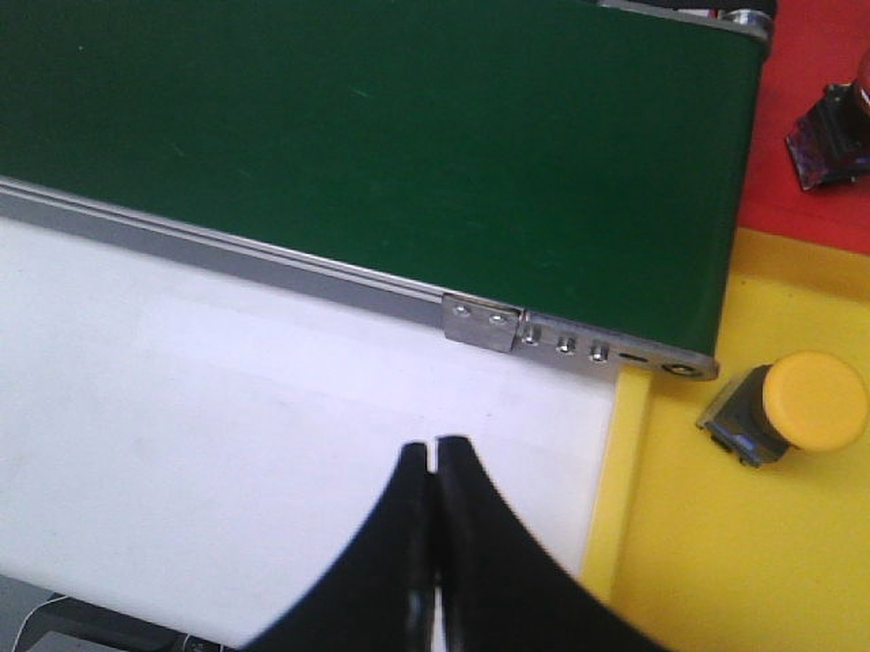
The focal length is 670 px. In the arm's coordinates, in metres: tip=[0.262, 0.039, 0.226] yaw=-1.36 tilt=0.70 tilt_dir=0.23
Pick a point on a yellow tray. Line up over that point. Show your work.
Yellow tray: pixel (717, 553)
Going straight down, the gripper lands at: (454, 527)
Error right in the image ≈ 0.118 m
Error up in the image ≈ -0.013 m
Image right, in the arm's axes = (cos(yaw), sin(yaw)) = (cos(-1.36), sin(-1.36)) = (0.209, -0.978)
Image up, in the arm's axes = (-sin(yaw), cos(yaw)) = (0.978, 0.209)
Move = error right · image right + error up · image up = 0.118 · (0.209, -0.978) + (-0.013) · (0.978, 0.209) = (0.012, -0.118) m
Goal = tip + move = (0.262, 0.039) + (0.012, -0.118) = (0.274, -0.079) m
Distance to move = √(0.012² + (-0.118)²) = 0.119 m
Lined up to begin with (within 0.02 m)? 0.119 ≥ 0.02, so no
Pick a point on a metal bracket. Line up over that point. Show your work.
Metal bracket: pixel (479, 322)
Going straight down, the gripper lands at: (454, 527)
Error right in the image ≈ 0.013 m
Error up in the image ≈ 0.084 m
Image right, in the arm's axes = (cos(yaw), sin(yaw)) = (cos(-1.36), sin(-1.36)) = (0.209, -0.978)
Image up, in the arm's axes = (-sin(yaw), cos(yaw)) = (0.978, 0.209)
Move = error right · image right + error up · image up = 0.013 · (0.209, -0.978) + 0.084 · (0.978, 0.209) = (0.085, 0.005) m
Goal = tip + move = (0.262, 0.039) + (0.085, 0.005) = (0.347, 0.044) m
Distance to move = √(0.085² + 0.005²) = 0.085 m
Lined up to begin with (within 0.02 m)? 0.085 ≥ 0.02, so no
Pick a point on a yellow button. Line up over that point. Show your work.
Yellow button: pixel (813, 394)
Going straight down, the gripper lands at: (454, 527)
Error right in the image ≈ 0.135 m
Error up in the image ≈ 0.044 m
Image right, in the arm's axes = (cos(yaw), sin(yaw)) = (cos(-1.36), sin(-1.36)) = (0.209, -0.978)
Image up, in the arm's axes = (-sin(yaw), cos(yaw)) = (0.978, 0.209)
Move = error right · image right + error up · image up = 0.135 · (0.209, -0.978) + 0.044 · (0.978, 0.209) = (0.071, -0.123) m
Goal = tip + move = (0.262, 0.039) + (0.071, -0.123) = (0.333, -0.084) m
Distance to move = √(0.071² + (-0.123)²) = 0.142 m
Lined up to begin with (within 0.02 m)? 0.142 ≥ 0.02, so no
